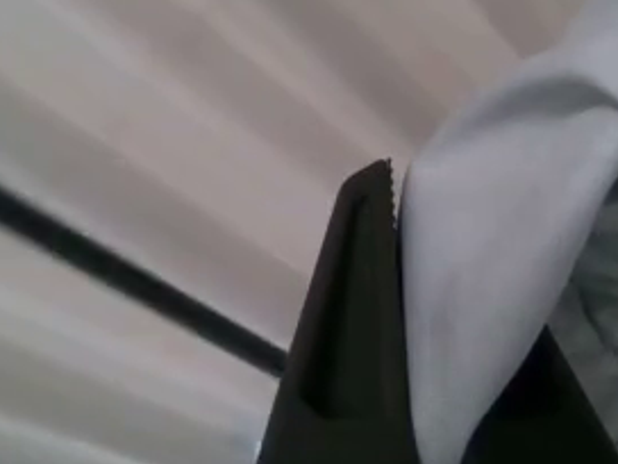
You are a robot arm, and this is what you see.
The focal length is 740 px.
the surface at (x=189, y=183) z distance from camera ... 1172 mm
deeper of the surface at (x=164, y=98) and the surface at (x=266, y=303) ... the surface at (x=266, y=303)
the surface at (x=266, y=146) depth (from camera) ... 1170 mm
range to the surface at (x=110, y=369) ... 1329 mm
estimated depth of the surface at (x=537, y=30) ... 1195 mm
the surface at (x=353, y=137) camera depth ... 1209 mm
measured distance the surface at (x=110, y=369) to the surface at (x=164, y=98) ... 528 mm
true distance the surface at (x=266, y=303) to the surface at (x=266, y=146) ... 317 mm
